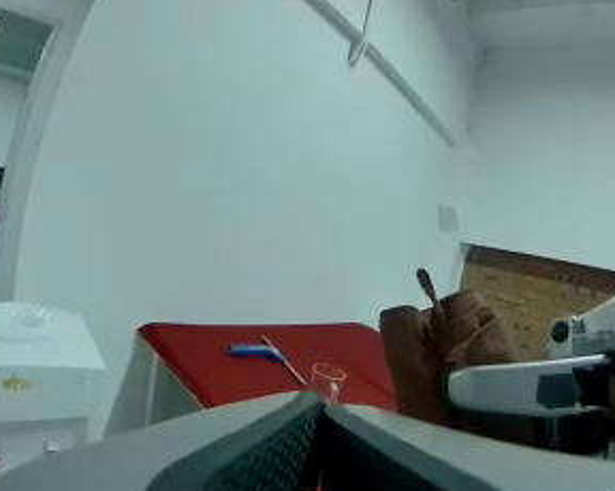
(1) Looking at this photo, what's the depth of the point at x=233, y=186?
Solution: approximately 43.2 inches
(2) Figure out whether the point at x=470, y=97 or the point at x=250, y=52 is nearer the camera.
Solution: the point at x=250, y=52
(3) Of the point at x=396, y=464 and the point at x=154, y=56, which lies nearer to the camera?
Solution: the point at x=396, y=464
(4) Would you say the point at x=223, y=150 or the point at x=327, y=90 is farther from the camera?
Solution: the point at x=327, y=90
